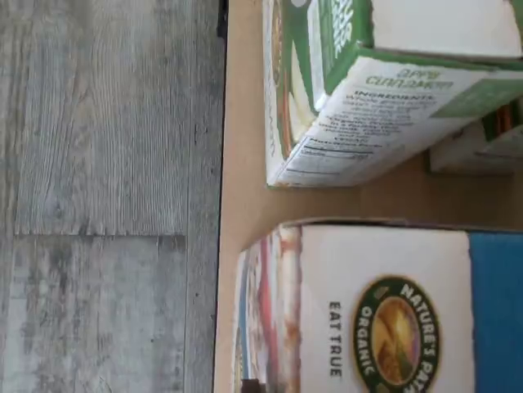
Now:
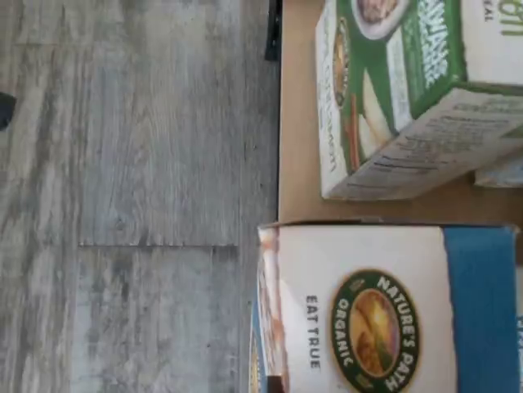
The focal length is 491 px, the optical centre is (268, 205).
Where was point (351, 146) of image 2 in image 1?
[284, 128]
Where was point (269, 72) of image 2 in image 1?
[221, 49]
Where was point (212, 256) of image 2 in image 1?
[157, 246]
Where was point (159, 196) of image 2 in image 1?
[102, 181]
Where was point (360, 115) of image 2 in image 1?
[290, 94]
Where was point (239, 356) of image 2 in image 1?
[184, 352]
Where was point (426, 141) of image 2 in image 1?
[350, 121]
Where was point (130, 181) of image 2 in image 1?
[70, 165]
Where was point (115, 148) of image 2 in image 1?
[54, 130]
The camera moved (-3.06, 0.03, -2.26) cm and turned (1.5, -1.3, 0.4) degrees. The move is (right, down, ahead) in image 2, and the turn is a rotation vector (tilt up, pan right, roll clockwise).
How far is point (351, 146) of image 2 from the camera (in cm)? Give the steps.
In image 1: (284, 128)
Lens distortion: small
Corrected for the turn = (284, 128) rotated by (-1.5, 1.3, -0.4) degrees = (295, 141)
Parallax in x = 295 - 351 = -56 px
Pixels from centre = 295 - 268 = 27 px
Depth = (focal length * move right - pixels from centre * move ahead) / parallax = (491 * (-3.06) - 27 * (-2.26)) / (-56) = (-1502.46 - (-61.02)) / (-56) = -1441.44 / (-56) = 25.7 cm
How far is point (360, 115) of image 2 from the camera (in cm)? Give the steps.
In image 1: (290, 94)
Lens distortion: small
Corrected for the turn = (290, 94) rotated by (-1.5, 1.3, -0.4) degrees = (300, 107)
Parallax in x = 300 - 360 = -60 px
Pixels from centre = 300 - 268 = 32 px
Depth = (focal length * move right - pixels from centre * move ahead) / parallax = (491 * (-3.06) - 32 * (-2.26)) / (-60) = (-1502.46 - (-72.32)) / (-60) = -1430.14 / (-60) = 23.8 cm
